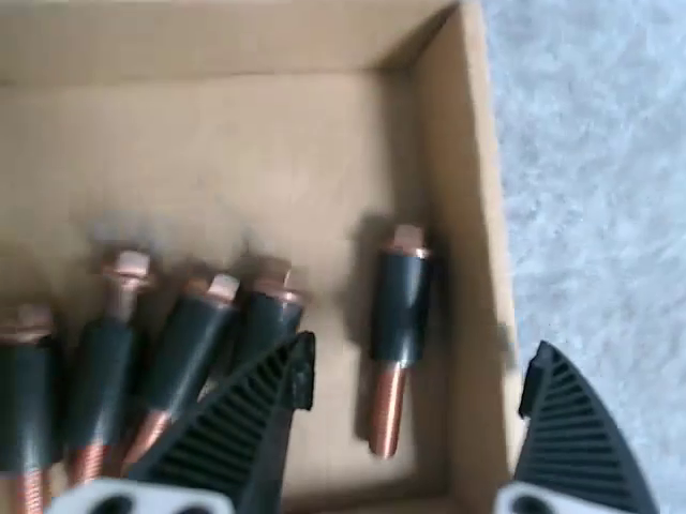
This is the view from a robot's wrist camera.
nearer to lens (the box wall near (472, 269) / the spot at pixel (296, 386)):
spot at pixel (296, 386)
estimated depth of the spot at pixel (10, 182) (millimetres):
156
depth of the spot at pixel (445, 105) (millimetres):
156
